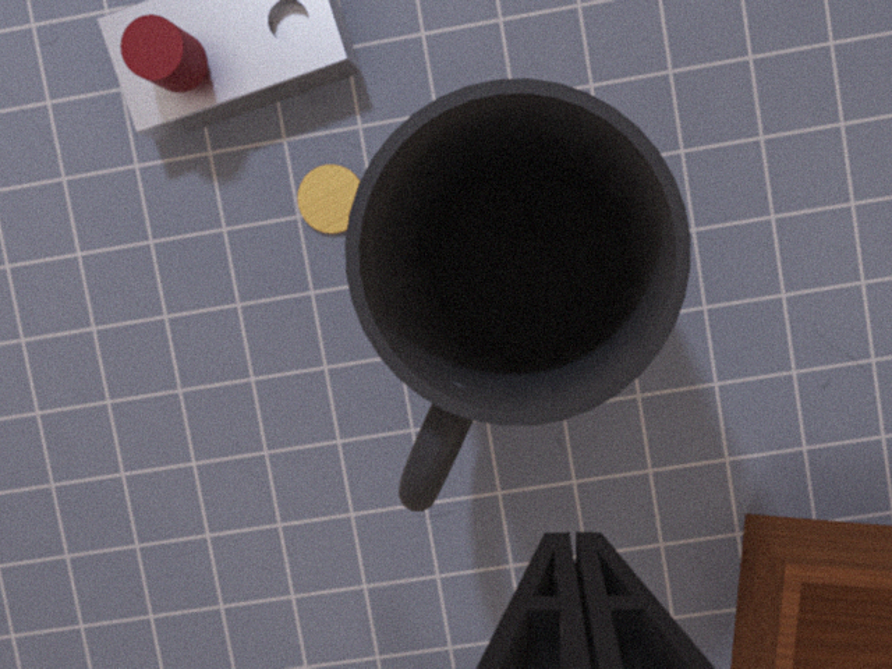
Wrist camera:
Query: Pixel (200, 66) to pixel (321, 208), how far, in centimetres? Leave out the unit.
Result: 5.6
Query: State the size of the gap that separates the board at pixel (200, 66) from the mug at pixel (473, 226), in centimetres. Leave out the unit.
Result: 4.8
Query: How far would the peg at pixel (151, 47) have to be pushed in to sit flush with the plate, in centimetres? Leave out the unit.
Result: 1.7
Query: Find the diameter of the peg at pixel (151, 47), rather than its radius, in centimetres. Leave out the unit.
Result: 1.9
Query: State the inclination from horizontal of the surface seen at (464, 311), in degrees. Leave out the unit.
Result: 0
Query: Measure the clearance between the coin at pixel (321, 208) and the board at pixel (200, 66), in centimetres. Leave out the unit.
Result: 2.5
